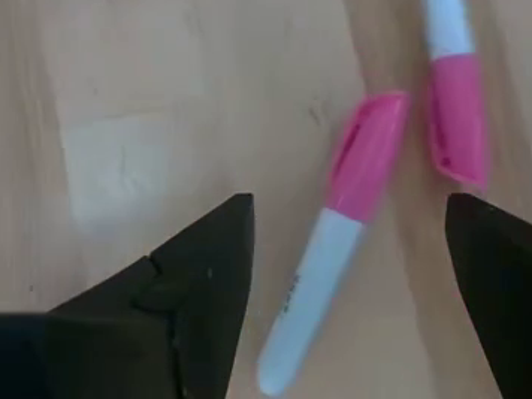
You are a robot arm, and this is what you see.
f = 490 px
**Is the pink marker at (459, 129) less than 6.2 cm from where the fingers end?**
Yes.

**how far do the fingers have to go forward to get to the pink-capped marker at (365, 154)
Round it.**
3 cm.

